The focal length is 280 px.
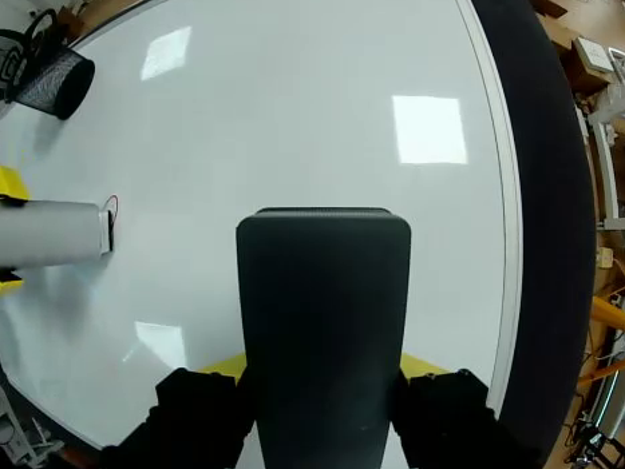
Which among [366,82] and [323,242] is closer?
[323,242]

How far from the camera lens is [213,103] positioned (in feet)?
0.646

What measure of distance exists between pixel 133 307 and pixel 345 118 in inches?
9.20

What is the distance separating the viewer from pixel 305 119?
18.8cm

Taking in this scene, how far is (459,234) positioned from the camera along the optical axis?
0.175 meters

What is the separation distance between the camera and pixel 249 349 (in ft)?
0.266

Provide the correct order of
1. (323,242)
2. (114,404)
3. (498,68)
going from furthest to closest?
1. (114,404)
2. (498,68)
3. (323,242)

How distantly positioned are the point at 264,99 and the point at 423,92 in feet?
0.386

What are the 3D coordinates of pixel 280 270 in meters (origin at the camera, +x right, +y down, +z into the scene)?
(-0.009, 0.010, 0.078)

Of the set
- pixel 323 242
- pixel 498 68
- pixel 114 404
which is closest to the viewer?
pixel 323 242

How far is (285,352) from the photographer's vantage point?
0.080 m

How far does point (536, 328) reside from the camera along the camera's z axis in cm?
16.6

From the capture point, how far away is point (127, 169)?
0.207m

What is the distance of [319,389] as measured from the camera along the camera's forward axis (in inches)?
3.20

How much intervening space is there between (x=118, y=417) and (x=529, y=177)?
1.551 feet

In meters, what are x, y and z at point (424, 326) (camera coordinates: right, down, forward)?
(0.078, 0.064, 0.178)

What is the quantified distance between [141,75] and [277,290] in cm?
27.0

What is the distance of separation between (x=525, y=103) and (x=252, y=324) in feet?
0.834

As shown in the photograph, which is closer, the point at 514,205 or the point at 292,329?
the point at 292,329

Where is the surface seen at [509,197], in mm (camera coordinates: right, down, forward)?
(144, -29, 169)

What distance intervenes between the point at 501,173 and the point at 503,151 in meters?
0.018

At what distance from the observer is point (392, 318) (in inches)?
3.11
